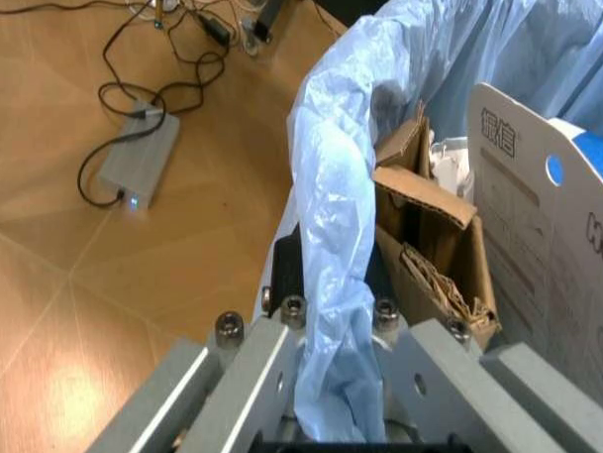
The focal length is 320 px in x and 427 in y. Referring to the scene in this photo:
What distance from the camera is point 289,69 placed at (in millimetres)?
1422

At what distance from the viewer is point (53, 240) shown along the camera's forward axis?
767 millimetres

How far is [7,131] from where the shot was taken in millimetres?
825

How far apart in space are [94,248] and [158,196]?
0.198 metres

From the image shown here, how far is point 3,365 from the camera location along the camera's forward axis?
0.638m

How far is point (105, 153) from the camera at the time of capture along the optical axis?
0.906 metres

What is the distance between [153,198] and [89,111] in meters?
0.286

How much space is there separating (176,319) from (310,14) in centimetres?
138.4

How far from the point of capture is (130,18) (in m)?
1.158

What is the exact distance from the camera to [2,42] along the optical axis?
92.0cm

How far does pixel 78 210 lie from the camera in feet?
2.683

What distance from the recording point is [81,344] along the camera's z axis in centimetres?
70.7

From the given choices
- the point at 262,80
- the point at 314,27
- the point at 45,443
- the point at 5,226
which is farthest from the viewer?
the point at 314,27

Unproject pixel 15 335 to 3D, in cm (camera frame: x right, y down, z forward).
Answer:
(-60.5, 17.3, 66.5)

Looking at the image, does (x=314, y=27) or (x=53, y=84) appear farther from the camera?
(x=314, y=27)

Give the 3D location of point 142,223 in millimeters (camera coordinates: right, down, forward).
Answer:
(-438, -6, 875)

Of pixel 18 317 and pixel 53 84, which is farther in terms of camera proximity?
pixel 53 84

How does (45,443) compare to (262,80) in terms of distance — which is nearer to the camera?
(45,443)

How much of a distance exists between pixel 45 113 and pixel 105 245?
0.356 metres

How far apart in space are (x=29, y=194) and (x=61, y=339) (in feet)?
0.988

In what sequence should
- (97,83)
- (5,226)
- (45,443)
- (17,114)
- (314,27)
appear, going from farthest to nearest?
(314,27) → (97,83) → (17,114) → (5,226) → (45,443)

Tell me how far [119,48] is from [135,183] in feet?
1.496

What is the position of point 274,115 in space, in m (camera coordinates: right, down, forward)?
(-0.104, -0.326, 1.263)
